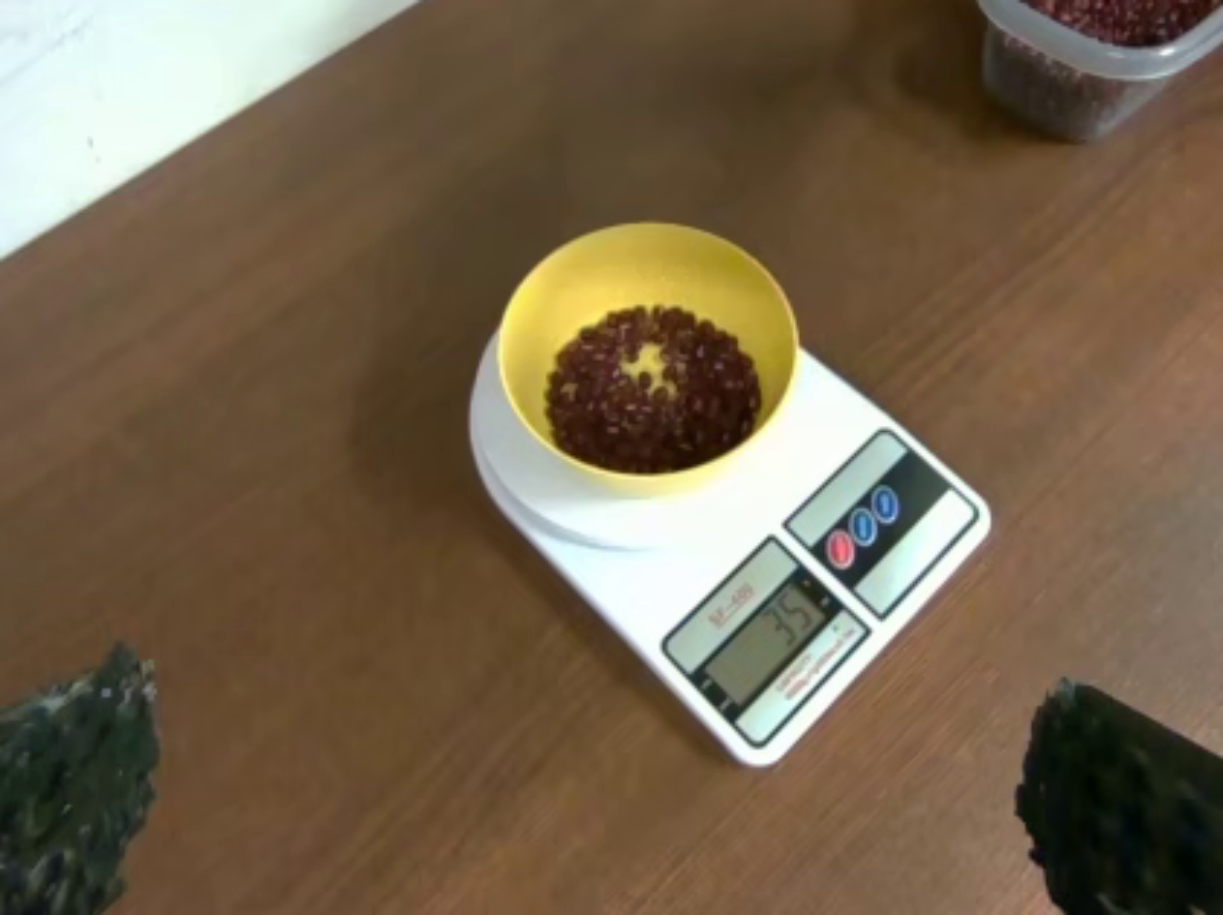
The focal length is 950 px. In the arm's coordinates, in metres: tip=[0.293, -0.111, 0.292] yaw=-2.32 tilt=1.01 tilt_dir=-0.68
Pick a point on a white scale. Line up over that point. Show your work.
White scale: at (762, 576)
Spot straight below the gripper: (682, 902)
Gap right in the picture ~ 0.038 m
Gap up in the picture ~ 0.120 m
Picture right, in the arm's axes = (cos(yaw), sin(yaw)) = (cos(-2.32), sin(-2.32)) = (-0.681, -0.732)
Picture up, in the arm's axes = (-sin(yaw), cos(yaw)) = (0.732, -0.681)
Move = gap right * picture right + gap up * picture up = 0.038 * (-0.681, -0.732) + 0.120 * (0.732, -0.681) = (0.062, -0.110) m
Target = tip + move = (0.293, -0.111) + (0.062, -0.110) = (0.355, -0.221) m
Distance to move = sqrt(0.062**2 + (-0.110)**2) = 0.126 m
Already lined up (within 0.02 m)? 0.126 >= 0.02, so no
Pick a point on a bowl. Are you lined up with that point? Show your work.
Bowl: at (652, 262)
Spot straight below the gripper: (682, 902)
Gap right in the picture ~ -0.004 m
Gap up in the picture ~ 0.248 m
Picture right, in the arm's axes = (cos(yaw), sin(yaw)) = (cos(-2.32), sin(-2.32)) = (-0.681, -0.732)
Picture up, in the arm's axes = (-sin(yaw), cos(yaw)) = (0.732, -0.681)
Move = gap right * picture right + gap up * picture up = -0.004 * (-0.681, -0.732) + 0.248 * (0.732, -0.681) = (0.184, -0.166) m
Target = tip + move = (0.293, -0.111) + (0.184, -0.166) = (0.477, -0.277) m
Distance to move = sqrt(0.184**2 + (-0.166)**2) = 0.248 m
Lined up (within 0.02 m)? 0.248 >= 0.02, so no
